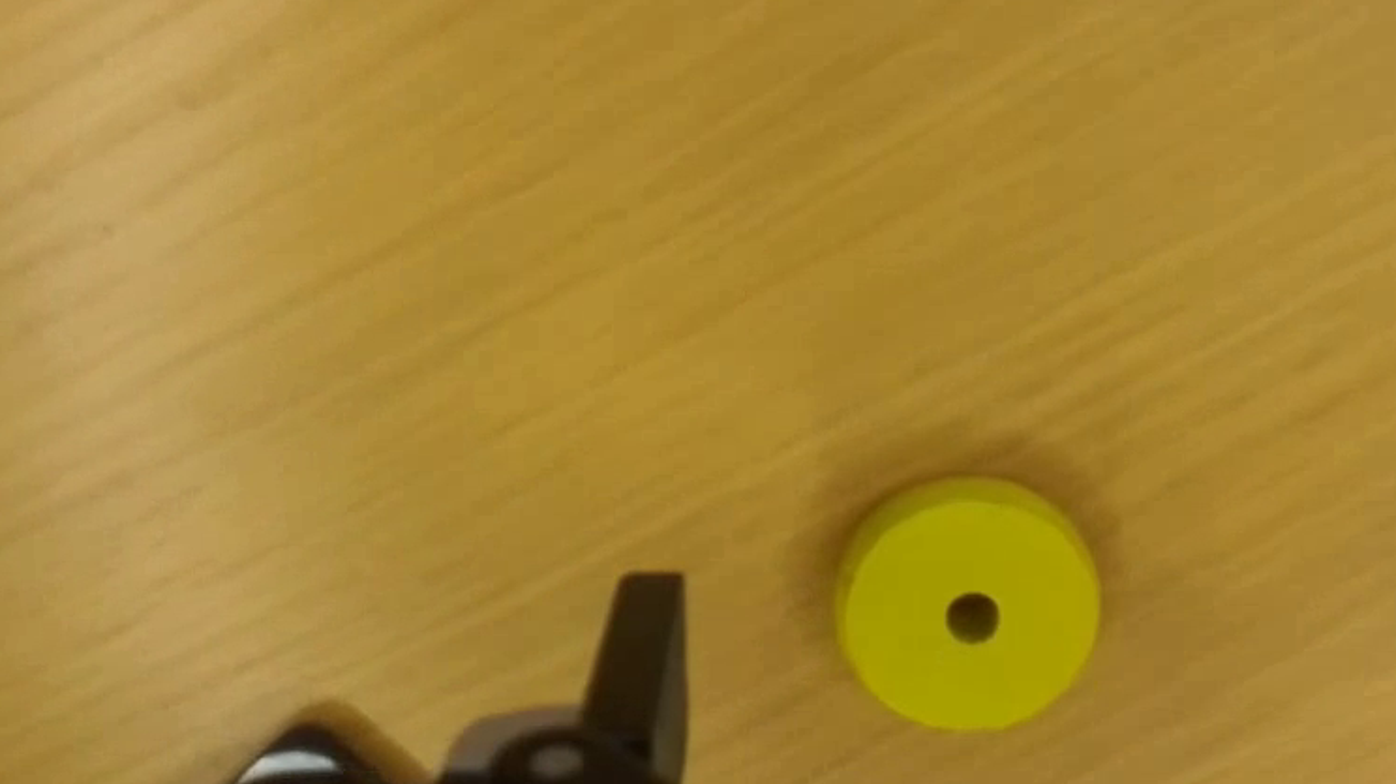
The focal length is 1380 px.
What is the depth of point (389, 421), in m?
0.191
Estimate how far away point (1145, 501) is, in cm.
19.4
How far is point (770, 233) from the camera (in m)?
0.183
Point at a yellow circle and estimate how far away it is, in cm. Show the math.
Position in the image: (972, 670)
Edge pixels: (835, 604), (1100, 604)
Span in the image = 1100 − 835 = 265 px
Real span ≈ 3.6 cm
Distance from the camera = focal length × real span ÷ span in the image = 1380 × 3.6 ÷ 265 = 18.7 cm
